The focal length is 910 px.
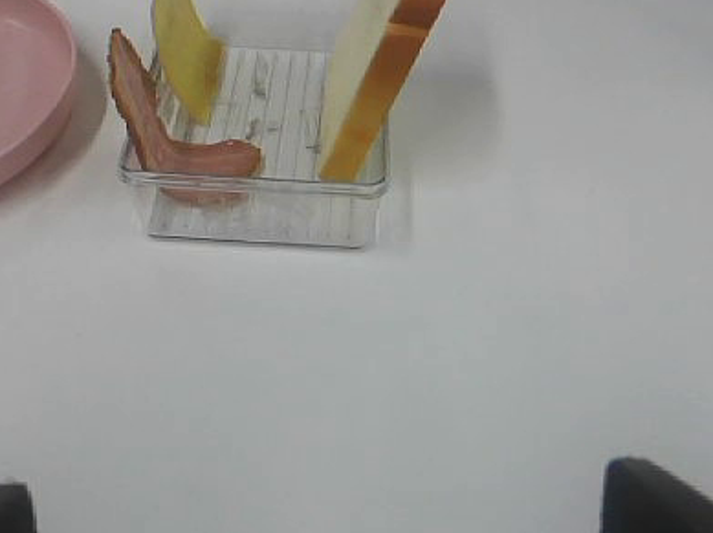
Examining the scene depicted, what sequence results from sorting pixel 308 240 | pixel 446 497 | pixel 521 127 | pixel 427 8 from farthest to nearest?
pixel 521 127
pixel 308 240
pixel 427 8
pixel 446 497

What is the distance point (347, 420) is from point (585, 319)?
0.433ft

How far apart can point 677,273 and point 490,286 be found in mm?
96

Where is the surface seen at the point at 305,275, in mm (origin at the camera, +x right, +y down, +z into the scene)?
(-26, 5, 466)

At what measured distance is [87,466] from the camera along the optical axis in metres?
0.388

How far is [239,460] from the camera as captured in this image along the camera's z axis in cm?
39.3

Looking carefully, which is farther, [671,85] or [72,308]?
[671,85]

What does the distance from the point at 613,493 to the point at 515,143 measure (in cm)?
44.1

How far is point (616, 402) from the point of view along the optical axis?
424 mm

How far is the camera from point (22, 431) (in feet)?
1.304

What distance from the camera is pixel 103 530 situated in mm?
369

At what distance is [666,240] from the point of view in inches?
19.47

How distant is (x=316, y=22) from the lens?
1.920 ft

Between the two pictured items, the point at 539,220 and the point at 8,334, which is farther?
the point at 539,220

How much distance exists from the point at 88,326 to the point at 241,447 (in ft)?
0.335

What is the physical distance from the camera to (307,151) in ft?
1.736

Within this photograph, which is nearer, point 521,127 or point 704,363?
point 704,363

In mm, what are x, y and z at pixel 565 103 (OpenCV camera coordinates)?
(126, -99, 568)

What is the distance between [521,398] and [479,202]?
0.128m

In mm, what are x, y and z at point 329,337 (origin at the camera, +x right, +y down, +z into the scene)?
(-13, 35, 440)

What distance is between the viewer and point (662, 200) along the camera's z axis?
51.5cm

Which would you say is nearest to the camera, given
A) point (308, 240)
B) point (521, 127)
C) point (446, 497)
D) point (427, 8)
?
point (446, 497)

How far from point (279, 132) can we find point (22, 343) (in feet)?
0.642
